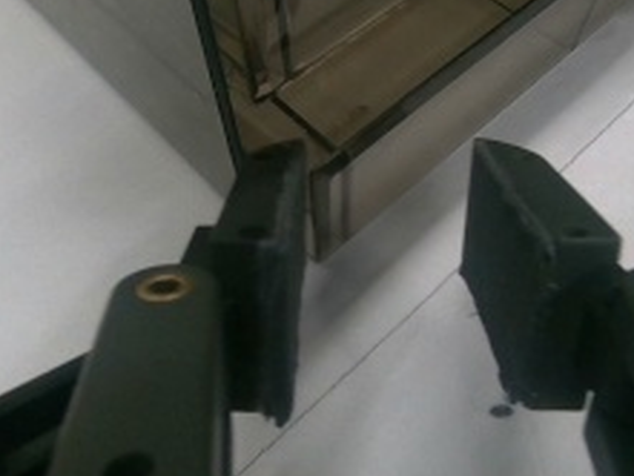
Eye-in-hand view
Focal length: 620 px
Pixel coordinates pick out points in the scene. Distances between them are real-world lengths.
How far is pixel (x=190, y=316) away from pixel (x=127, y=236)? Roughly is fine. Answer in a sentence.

The distance separating pixel (x=190, y=316) and pixel (x=127, y=236) is roughly 7 cm.

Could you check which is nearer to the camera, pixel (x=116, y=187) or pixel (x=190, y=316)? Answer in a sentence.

Of pixel (x=190, y=316) and pixel (x=116, y=187), the one nearer the lens is pixel (x=190, y=316).

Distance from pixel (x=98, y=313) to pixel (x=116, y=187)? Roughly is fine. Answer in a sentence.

The vector from pixel (x=116, y=187) to pixel (x=98, y=313) has a length of 3 cm.

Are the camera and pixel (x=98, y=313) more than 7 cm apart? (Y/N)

Y

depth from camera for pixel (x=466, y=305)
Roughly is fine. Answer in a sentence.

From where the picture was taken, pixel (x=466, y=305) is about 12 cm away.

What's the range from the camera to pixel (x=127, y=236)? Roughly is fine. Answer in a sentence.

The estimated depth of pixel (x=127, y=236) from the camera is 13 cm.

